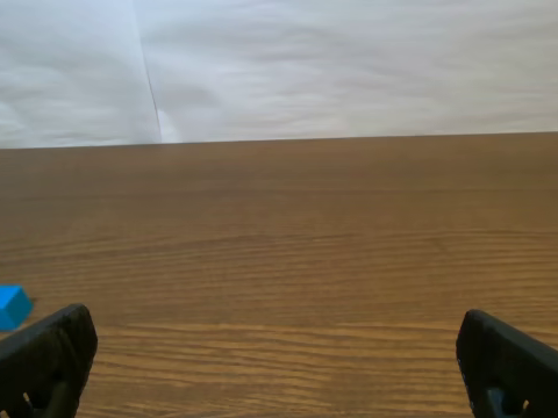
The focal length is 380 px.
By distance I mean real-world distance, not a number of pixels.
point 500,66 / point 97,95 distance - 61.1cm
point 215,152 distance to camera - 60.2cm
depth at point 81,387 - 9.2cm
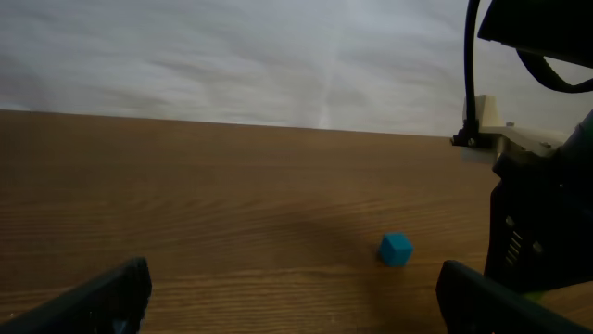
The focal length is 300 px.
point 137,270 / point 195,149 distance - 43.9cm
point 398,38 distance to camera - 61.1cm
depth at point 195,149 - 51.2cm
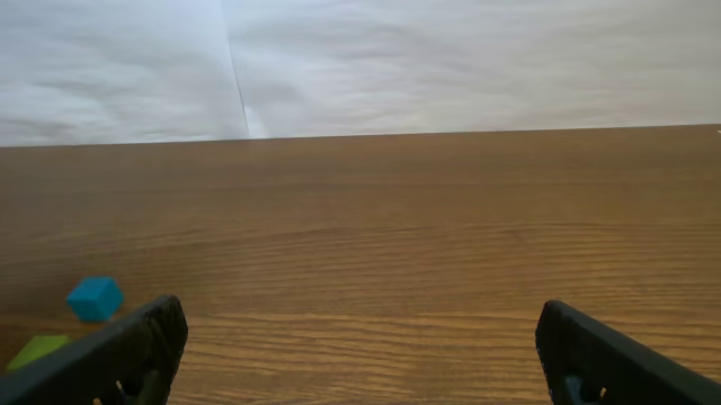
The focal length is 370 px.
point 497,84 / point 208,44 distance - 44.6cm
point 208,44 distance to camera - 55.8cm
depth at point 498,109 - 59.0cm
